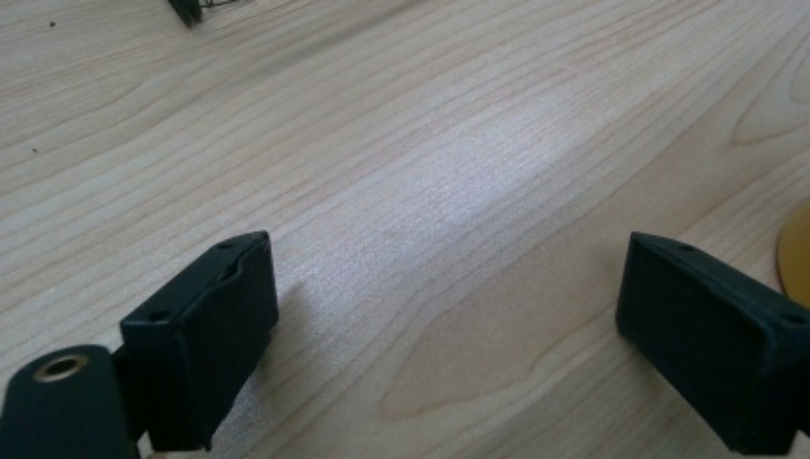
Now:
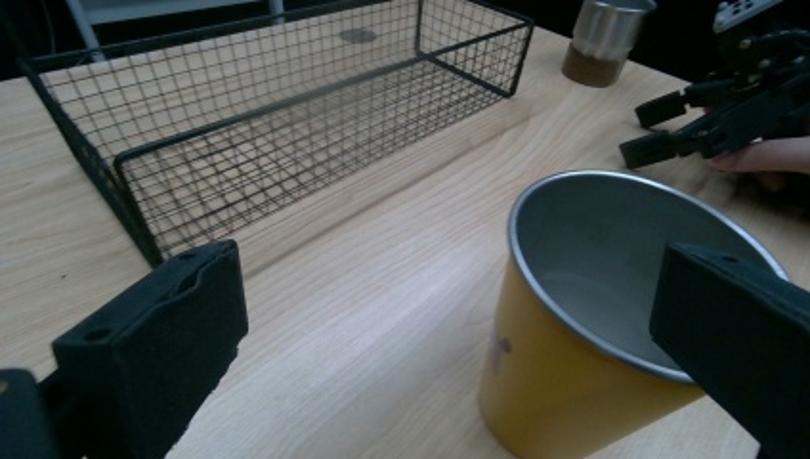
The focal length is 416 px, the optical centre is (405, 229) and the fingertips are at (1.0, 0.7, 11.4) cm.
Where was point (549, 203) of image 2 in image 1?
out of view
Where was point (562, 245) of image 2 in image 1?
out of view
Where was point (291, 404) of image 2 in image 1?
[416, 248]
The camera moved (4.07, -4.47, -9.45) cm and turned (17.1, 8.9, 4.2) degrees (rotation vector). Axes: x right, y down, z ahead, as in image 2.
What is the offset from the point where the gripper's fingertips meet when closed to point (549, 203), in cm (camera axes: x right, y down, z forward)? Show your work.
In image 1: out of view, so can't triangulate
Depth by eye ≈ 16.1 cm
Right of the camera = (x − centre x) × depth / focal length = (549 − 405) × 16.1 / 416 = 5.6 cm
Down from the camera = (y − centre y) × depth / focal length = (203 − 229) × 16.1 / 416 = -1.0 cm
From the fingertips = (right, down, depth) − fingertips = (5.6, -1.0, 16.1) − (1.0, 0.7, 11.4) = (4.6, -1.7, 4.7) cm
Would the fingertips close on that exact spot? no
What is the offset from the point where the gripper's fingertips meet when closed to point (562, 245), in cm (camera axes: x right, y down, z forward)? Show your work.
In image 1: out of view, so can't triangulate
Depth by eye ≈ 17.8 cm
Right of the camera = (x − centre x) × depth / focal length = (562 − 405) × 17.8 / 416 = 6.7 cm
Down from the camera = (y − centre y) × depth / focal length = (245 − 229) × 17.8 / 416 = 0.7 cm
From the fingertips = (right, down, depth) − fingertips = (6.7, 0.7, 17.8) − (1.0, 0.7, 11.4) = (5.7, 0.0, 6.4) cm
Would the fingertips close on that exact spot? no
